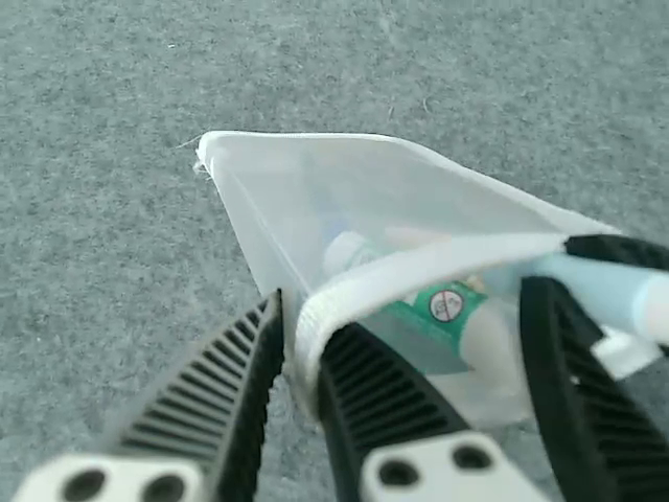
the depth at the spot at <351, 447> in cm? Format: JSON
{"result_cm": 8.3}
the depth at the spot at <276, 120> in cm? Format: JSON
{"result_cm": 29.8}
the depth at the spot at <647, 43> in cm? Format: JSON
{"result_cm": 32.1}
